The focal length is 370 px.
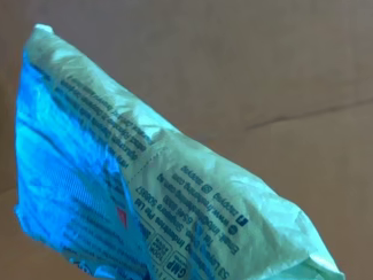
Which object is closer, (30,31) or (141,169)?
(141,169)

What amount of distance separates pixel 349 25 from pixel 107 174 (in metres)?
0.169

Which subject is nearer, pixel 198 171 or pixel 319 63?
pixel 198 171

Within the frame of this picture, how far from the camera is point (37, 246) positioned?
10.60 inches

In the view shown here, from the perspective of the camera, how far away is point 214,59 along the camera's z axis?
21.4 centimetres

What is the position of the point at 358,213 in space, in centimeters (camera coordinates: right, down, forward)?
(11.6, 5.0, 24.9)

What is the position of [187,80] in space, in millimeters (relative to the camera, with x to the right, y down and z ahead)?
(1, -34, 219)

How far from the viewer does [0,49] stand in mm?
216

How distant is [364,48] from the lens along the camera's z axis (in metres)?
0.208

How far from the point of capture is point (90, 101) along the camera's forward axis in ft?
0.329

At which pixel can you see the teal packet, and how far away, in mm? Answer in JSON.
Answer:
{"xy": [155, 217], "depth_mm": 83}

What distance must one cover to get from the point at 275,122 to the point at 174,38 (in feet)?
0.257

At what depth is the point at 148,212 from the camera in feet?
0.277

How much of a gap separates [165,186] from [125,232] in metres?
0.018

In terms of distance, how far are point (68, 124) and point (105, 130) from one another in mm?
14

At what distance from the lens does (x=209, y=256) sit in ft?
0.253

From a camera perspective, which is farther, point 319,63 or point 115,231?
point 319,63

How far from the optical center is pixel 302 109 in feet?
0.730
